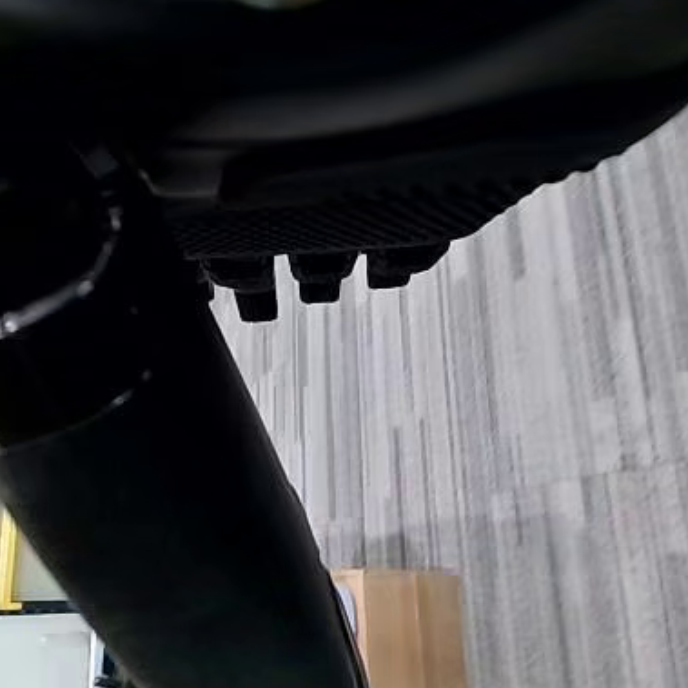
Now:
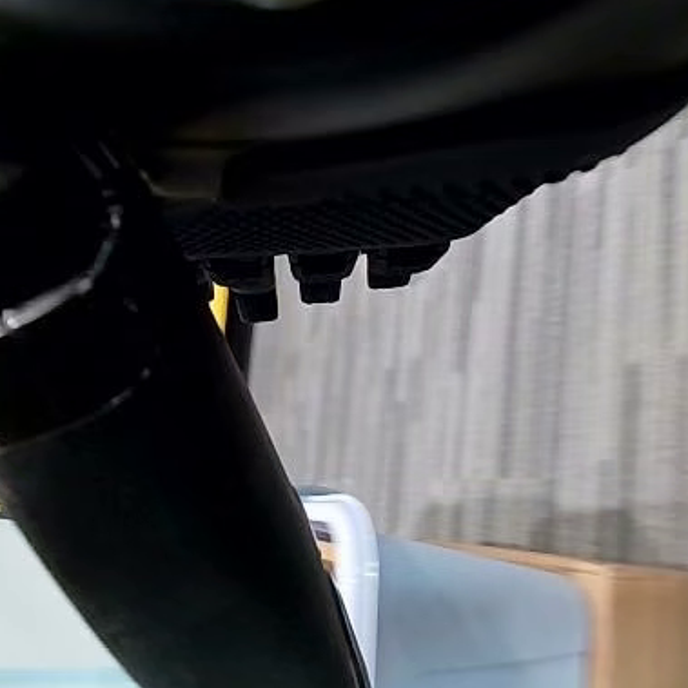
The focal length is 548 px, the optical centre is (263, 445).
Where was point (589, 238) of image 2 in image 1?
[363, 338]
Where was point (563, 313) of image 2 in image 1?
[355, 392]
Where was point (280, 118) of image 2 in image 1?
on the gripper
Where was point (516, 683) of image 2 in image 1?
hidden
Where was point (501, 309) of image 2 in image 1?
[320, 390]
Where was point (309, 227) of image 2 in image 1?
on the gripper
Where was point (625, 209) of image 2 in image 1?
[380, 319]
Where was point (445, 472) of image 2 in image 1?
hidden
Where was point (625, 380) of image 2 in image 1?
[392, 439]
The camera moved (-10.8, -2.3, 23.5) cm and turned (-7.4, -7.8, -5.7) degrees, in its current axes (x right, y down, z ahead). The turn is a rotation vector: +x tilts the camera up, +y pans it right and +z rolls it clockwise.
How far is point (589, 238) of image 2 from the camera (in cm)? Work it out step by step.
In image 1: (363, 338)
Lens distortion: small
Corrected for the turn = (363, 338) rotated by (7.4, 7.8, 5.7) degrees = (462, 272)
Parallax in x = 462 − 589 = -127 px
Pixels from centre = 462 − 263 = 199 px
Depth = (focal length × move right − pixels from centre × move ahead) / parallax = (548 × (-10.8) − 199 × 23.5) / (-127) = (-5918.4 − 4676.5) / (-127) = -10594.9 / (-127) = 83.4 cm
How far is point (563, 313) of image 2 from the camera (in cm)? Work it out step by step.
In image 1: (355, 392)
Lens distortion: small
Corrected for the turn = (355, 392) rotated by (7.4, 7.8, 5.7) degrees = (446, 330)
Parallax in x = 446 − 563 = -117 px
Pixels from centre = 446 − 263 = 183 px
Depth = (focal length × move right − pixels from centre × move ahead) / parallax = (548 × (-10.8) − 183 × 23.5) / (-117) = (-5918.4 − 4300.5) / (-117) = -10218.9 / (-117) = 87.3 cm
